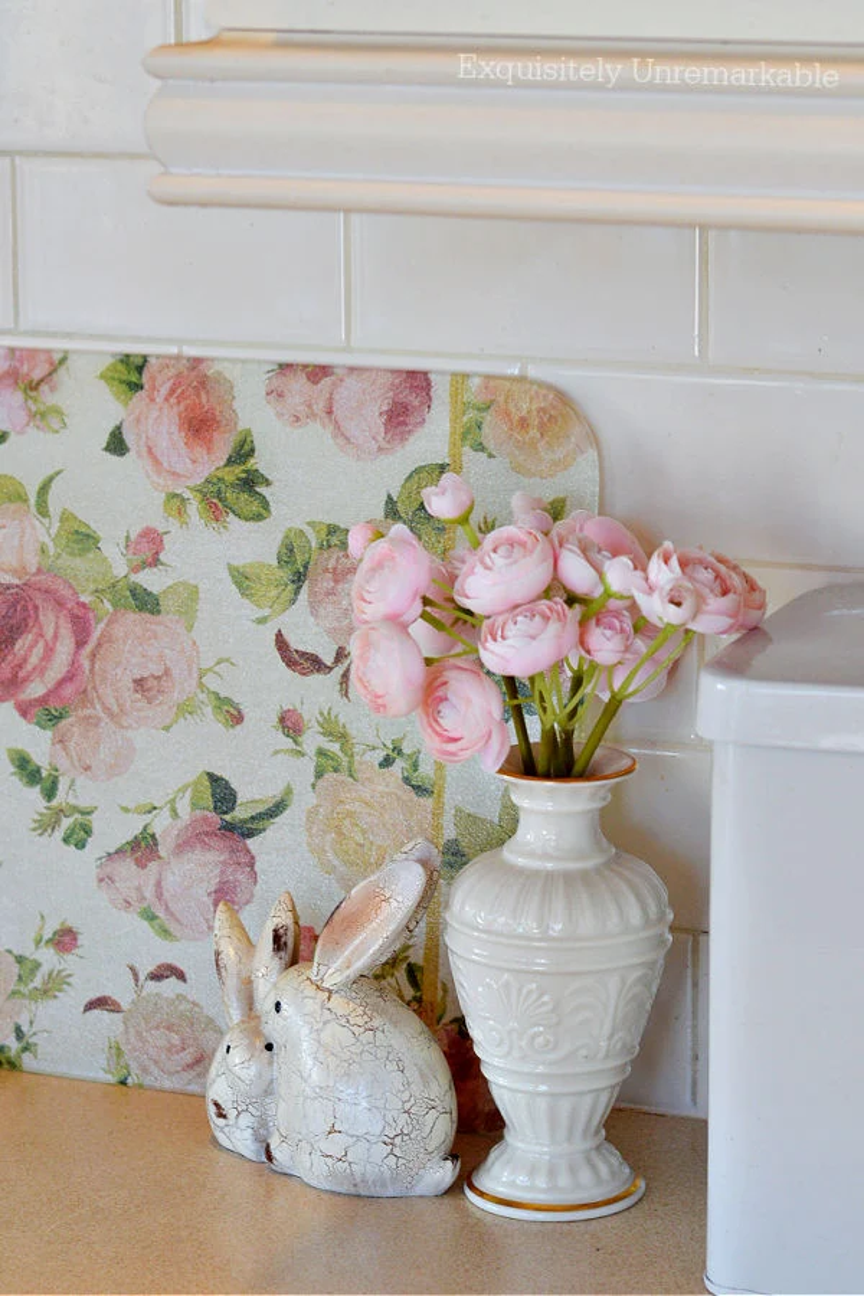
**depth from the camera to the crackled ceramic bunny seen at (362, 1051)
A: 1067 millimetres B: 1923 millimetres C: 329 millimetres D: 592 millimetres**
A

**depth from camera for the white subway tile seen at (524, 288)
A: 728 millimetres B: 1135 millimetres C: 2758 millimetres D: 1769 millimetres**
B

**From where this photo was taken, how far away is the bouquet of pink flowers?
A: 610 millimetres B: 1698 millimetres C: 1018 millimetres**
C

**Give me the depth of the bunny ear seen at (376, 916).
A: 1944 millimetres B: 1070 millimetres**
B

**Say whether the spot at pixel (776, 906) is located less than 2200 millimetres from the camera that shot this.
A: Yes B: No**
A

